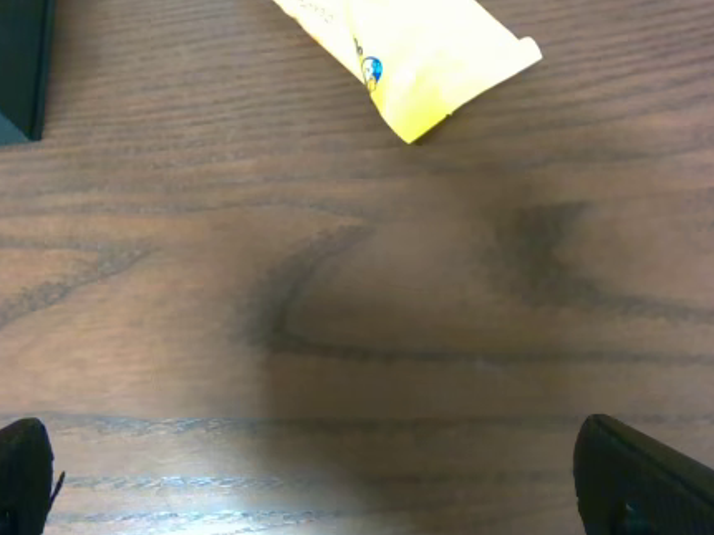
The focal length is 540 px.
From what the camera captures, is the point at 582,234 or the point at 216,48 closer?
the point at 582,234

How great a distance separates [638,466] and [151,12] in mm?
242

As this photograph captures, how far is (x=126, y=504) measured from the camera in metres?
0.169

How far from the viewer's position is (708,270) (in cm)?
19.5

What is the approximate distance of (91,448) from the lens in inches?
6.85

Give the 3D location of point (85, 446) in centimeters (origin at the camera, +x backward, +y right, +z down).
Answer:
(-17.4, -9.2, 6.1)

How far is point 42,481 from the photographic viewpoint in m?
0.092

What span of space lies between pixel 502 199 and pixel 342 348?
0.263ft

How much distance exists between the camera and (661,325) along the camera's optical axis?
189mm

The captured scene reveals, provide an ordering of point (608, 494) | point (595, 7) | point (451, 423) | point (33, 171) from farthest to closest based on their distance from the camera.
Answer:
point (595, 7)
point (33, 171)
point (451, 423)
point (608, 494)

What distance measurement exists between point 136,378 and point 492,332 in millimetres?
124

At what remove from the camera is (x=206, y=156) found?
206 millimetres

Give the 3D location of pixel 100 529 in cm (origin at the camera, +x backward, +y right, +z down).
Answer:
(-16.7, -8.3, 8.5)

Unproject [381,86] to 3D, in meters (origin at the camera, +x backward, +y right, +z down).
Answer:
(-0.189, 0.008, -0.063)

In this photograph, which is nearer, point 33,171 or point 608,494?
point 608,494

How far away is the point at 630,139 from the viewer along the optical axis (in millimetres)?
209

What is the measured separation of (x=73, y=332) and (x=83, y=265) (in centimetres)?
2.5

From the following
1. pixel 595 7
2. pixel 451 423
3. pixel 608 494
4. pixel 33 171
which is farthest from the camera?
pixel 595 7

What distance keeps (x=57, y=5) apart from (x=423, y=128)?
176 millimetres

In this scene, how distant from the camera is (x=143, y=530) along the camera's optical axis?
16.7 centimetres

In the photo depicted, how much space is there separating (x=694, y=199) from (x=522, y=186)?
60 millimetres

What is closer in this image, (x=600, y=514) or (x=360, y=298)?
(x=600, y=514)

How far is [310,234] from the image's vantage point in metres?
0.197
